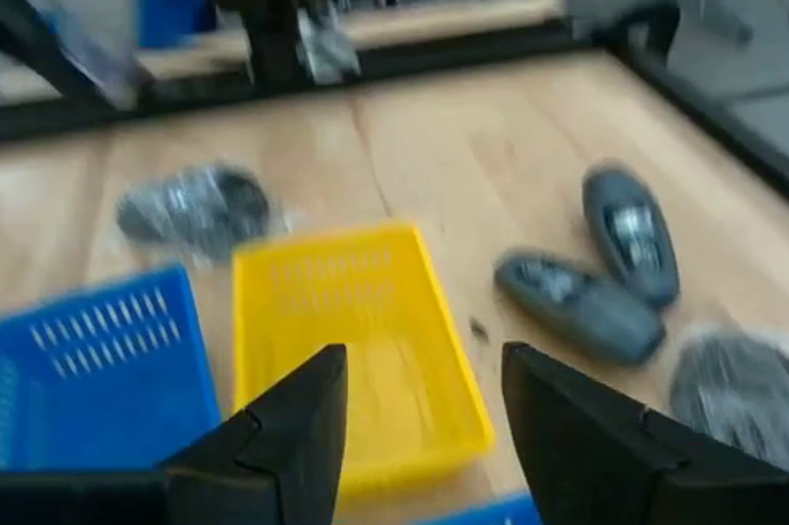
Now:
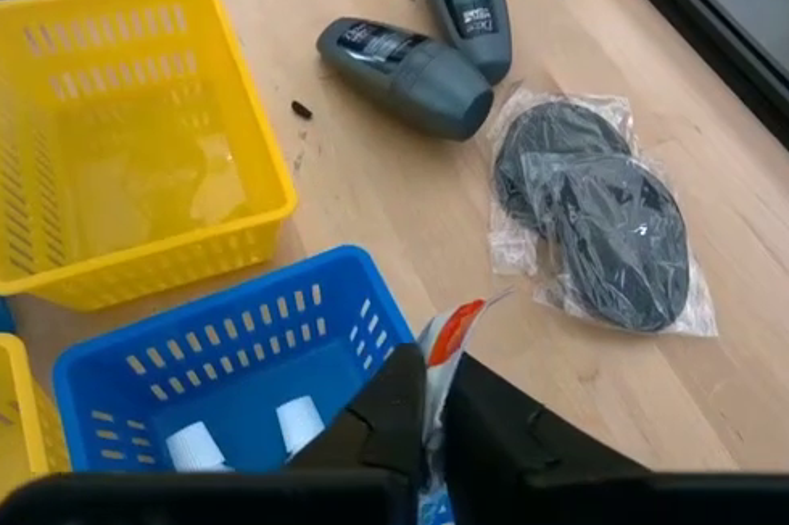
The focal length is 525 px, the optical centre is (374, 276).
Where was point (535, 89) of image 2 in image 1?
[707, 320]
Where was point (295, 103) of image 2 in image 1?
[472, 322]
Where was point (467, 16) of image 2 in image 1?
[634, 253]
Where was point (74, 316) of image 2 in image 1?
hidden
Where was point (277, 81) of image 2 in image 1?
[457, 302]
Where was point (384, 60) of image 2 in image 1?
[561, 300]
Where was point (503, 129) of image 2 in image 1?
[675, 358]
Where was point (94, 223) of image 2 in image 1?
hidden
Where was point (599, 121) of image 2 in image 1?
[782, 358]
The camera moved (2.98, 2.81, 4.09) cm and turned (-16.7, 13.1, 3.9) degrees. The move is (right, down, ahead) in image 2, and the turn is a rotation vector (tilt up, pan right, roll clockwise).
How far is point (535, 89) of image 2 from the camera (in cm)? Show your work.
In image 1: (707, 320)
Lens distortion: small
Corrected for the turn = (707, 320) rotated by (16.7, -13.1, -3.9) degrees = (560, 151)
Shift in y = 151 - 89 = 62 px
Pixels from centre = 151 - 276 = -125 px
Depth = (focal length * move down - pixels from centre * move ahead) / shift = (525 * 2.81 - (-125) * 4.09) / 62 = (1475.25 - (-511.25)) / 62 = 1986.5 / 62 = 32.0 cm
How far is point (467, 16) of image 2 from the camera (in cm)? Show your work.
In image 1: (634, 253)
Lens distortion: small
Corrected for the turn = (634, 253) rotated by (16.7, -13.1, -3.9) degrees = (500, 88)
Shift in y = 88 - 16 = 72 px
Pixels from centre = 88 - 276 = -188 px
Depth = (focal length * move down - pixels from centre * move ahead) / shift = (525 * 2.81 - (-188) * 4.09) / 72 = (1475.25 - (-768.92)) / 72 = 2244.17 / 72 = 31.2 cm
